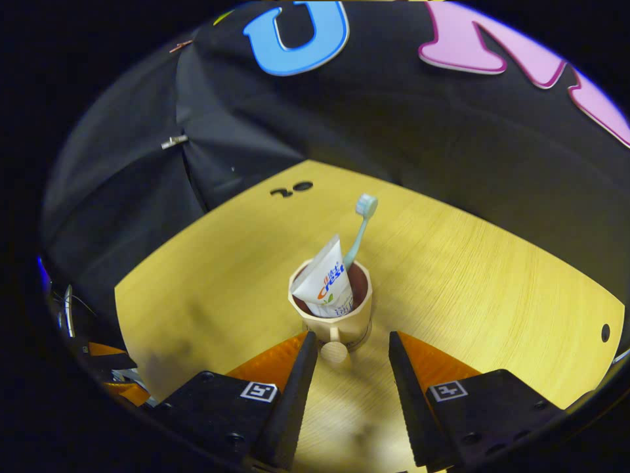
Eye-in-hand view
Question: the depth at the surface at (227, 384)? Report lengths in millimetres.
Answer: 67 millimetres

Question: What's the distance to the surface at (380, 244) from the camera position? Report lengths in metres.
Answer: 0.356 metres

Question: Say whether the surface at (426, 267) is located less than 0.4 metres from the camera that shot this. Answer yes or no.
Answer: Yes

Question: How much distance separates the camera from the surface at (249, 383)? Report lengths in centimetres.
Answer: 7.0 centimetres

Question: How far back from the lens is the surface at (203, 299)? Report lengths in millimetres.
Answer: 337 millimetres

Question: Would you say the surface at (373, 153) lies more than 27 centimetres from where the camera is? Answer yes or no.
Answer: Yes

